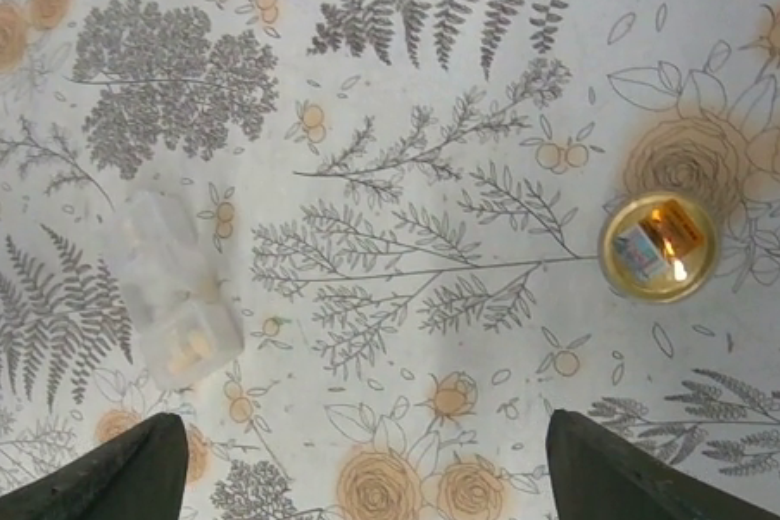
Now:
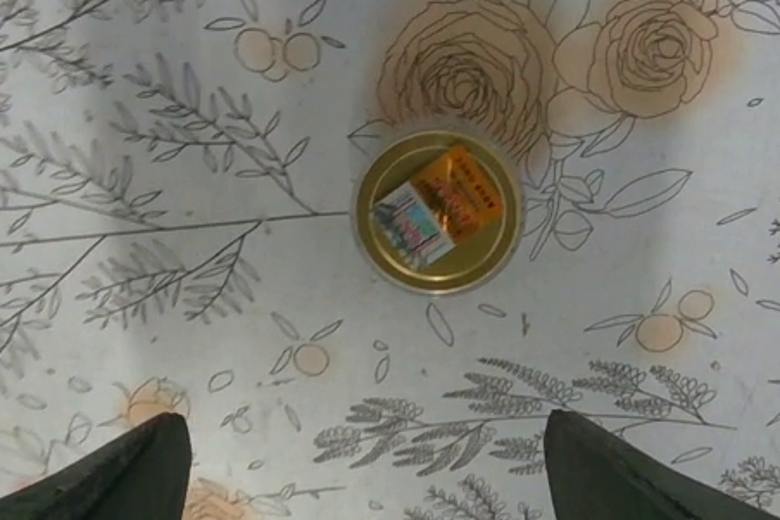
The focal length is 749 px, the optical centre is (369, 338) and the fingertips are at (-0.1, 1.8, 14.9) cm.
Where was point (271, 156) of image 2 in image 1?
[552, 219]
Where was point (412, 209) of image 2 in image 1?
[639, 241]
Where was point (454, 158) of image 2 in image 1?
[669, 207]
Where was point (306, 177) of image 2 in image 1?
[573, 233]
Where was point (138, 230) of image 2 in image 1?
[462, 268]
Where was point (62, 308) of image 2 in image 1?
[407, 319]
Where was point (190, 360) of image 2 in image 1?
[482, 359]
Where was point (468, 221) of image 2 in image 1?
[678, 249]
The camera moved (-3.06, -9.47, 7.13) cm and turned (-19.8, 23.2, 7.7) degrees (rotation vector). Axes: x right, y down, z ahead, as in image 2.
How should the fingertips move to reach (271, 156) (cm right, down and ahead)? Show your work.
Match in image 1: (552, 219)
Lens distortion: small
Corrected for the turn = (552, 219) rotated by (19.8, -23.2, -7.7) degrees = (206, -79)
Disparity in y = -79 - 156 = -235 px
Pixels from centre = -79 - 338 = -417 px
Depth = (focal length * move down - pixels from centre * move ahead) / disparity = (749 * (-9.47) - (-417) * 7.13) / (-235) = (-7093.03 - (-2973.21)) / (-235) = -4119.82 / (-235) = 17.5 cm
Right of the camera = (x - centre x) * depth / focal length = (271 - 369) * 17.5 / 749 = -2.3 cm
Down from the camera = (y - centre y) * depth / focal length = (156 - 338) * 17.5 / 749 = -4.3 cm
Offset = (right, down, depth) - fingertips = (-2.3, -4.3, 17.5) - (-0.1, 1.8, 14.9) = (-2.2, -6.1, 2.6) cm
Between the fingers? no
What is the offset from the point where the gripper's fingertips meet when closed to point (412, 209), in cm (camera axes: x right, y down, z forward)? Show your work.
Match in image 1: (639, 241)
Lens distortion: small
Corrected for the turn = (639, 241) rotated by (19.8, -23.2, -7.7) degrees = (300, -52)
Disparity in y = -52 - 209 = -261 px
Pixels from centre = -52 - 338 = -390 px
Depth = (focal length * move down - pixels from centre * move ahead) / disparity = (749 * (-9.47) - (-390) * 7.13) / (-261) = (-7093.03 - (-2780.7)) / (-261) = -4312.33 / (-261) = 16.5 cm
Right of the camera = (x - centre x) * depth / focal length = (412 - 369) * 16.5 / 749 = 0.9 cm
Down from the camera = (y - centre y) * depth / focal length = (209 - 338) * 16.5 / 749 = -2.8 cm
Offset = (right, down, depth) - fingertips = (0.9, -2.8, 16.5) - (-0.1, 1.8, 14.9) = (1.0, -4.6, 1.6) cm
Between the fingers? no
